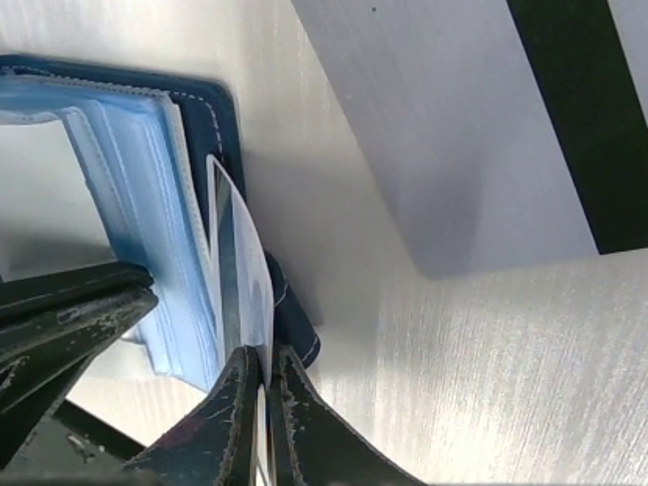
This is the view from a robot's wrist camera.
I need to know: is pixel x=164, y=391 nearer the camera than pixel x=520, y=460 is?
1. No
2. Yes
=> 1
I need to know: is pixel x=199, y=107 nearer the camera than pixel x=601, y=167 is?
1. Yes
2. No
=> 2
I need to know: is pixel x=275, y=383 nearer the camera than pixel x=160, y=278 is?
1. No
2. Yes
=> 2
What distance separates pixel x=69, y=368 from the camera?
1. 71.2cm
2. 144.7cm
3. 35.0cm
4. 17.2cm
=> 4
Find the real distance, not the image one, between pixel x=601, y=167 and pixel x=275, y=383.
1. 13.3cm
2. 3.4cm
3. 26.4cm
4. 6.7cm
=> 4
